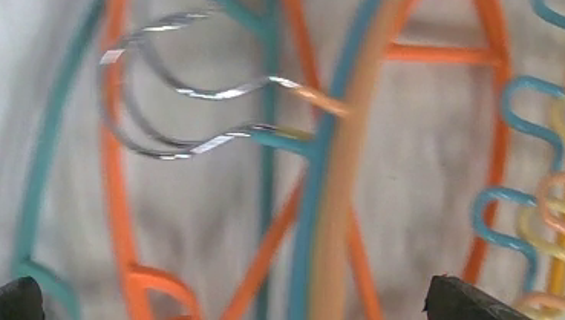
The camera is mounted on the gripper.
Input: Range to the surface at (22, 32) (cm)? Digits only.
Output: 25.1
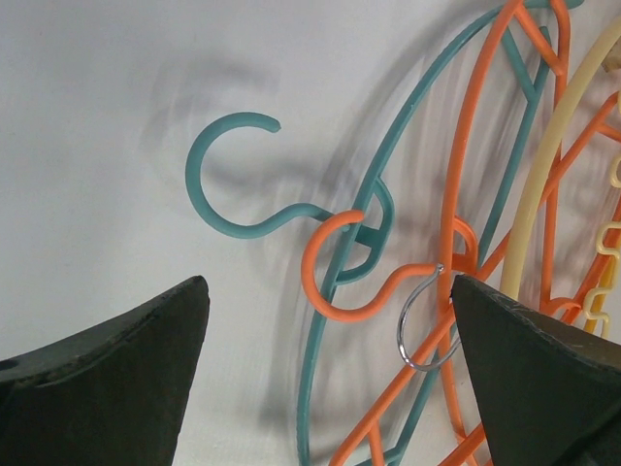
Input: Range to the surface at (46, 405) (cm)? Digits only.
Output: 6.8
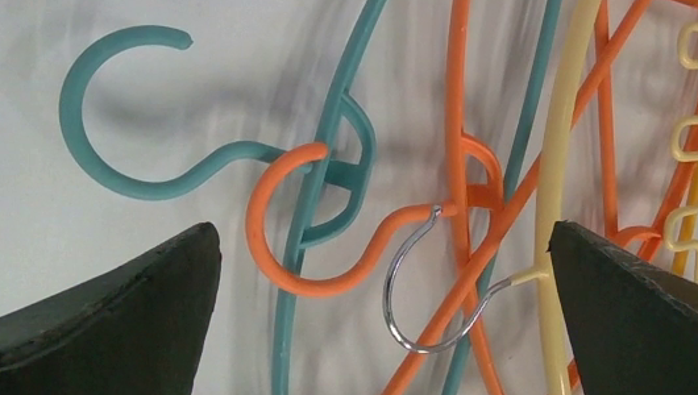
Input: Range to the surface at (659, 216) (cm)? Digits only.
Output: 29.3
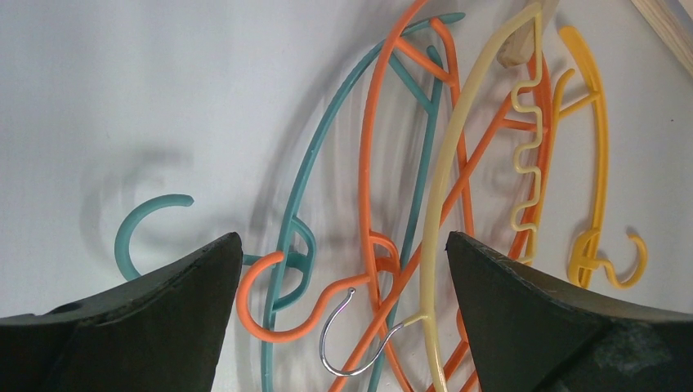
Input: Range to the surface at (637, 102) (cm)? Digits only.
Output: 34.8
